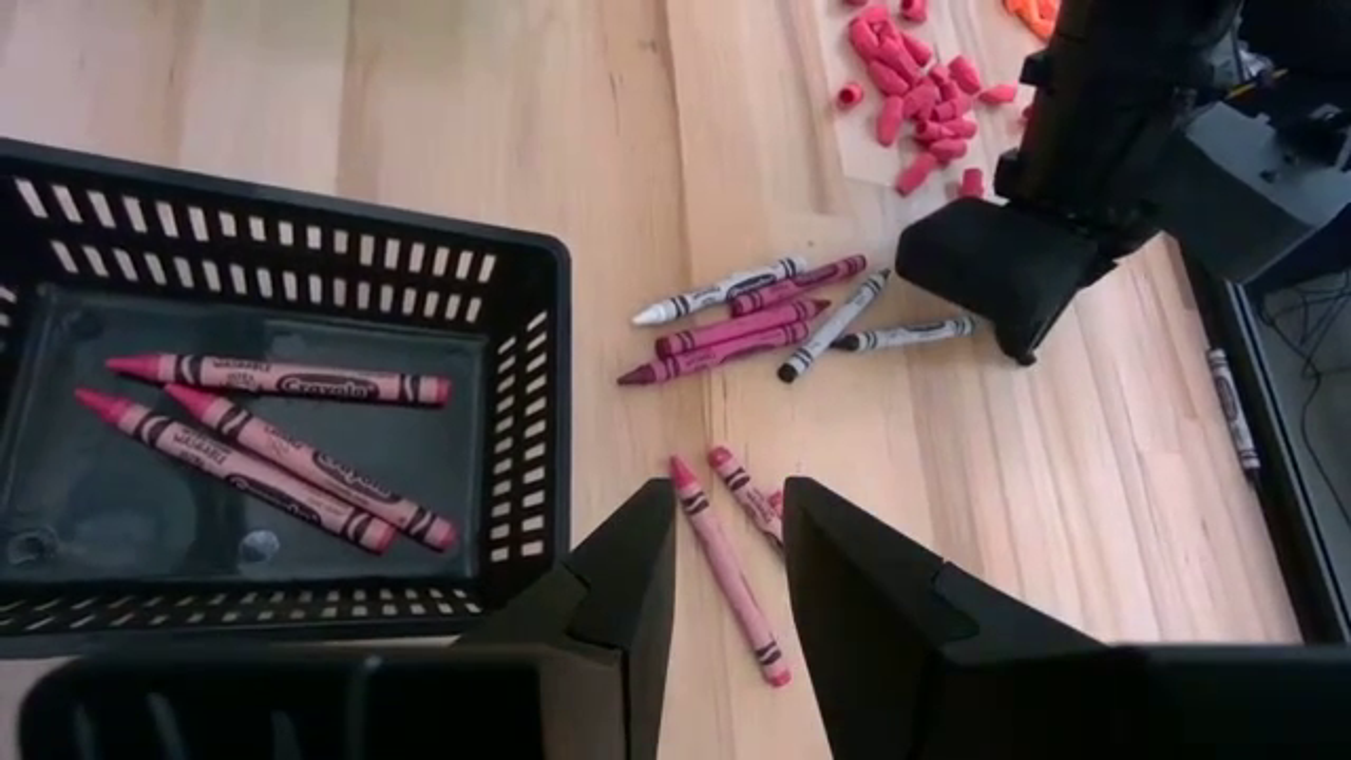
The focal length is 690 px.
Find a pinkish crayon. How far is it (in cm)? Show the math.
Pixel: (233, 421)
Edge pixels: (166, 386), (451, 542)
Size in the image = sqrt((451 - 166)^2 + (542 - 386)^2) = 325 px
Physical size: about 9.2 cm
Distance = focal length * physical size / size in the image = 690 * 9.2 / 325 = 19.5 cm
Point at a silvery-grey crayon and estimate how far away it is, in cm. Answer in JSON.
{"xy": [809, 351], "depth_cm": 29.6}
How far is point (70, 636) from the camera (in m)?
0.14
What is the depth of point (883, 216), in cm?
35.1
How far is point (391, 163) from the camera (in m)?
0.25
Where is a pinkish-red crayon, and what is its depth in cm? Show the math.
Pixel: (720, 556)
Edge pixels: (672, 456), (782, 685)
Size in the image = sqrt((782 - 672)^2 + (685 - 456)^2) = 254 px
Physical size: about 9.3 cm
Distance = focal length * physical size / size in the image = 690 * 9.3 / 254 = 25.3 cm
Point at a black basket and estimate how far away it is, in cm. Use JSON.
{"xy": [184, 262], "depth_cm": 19.2}
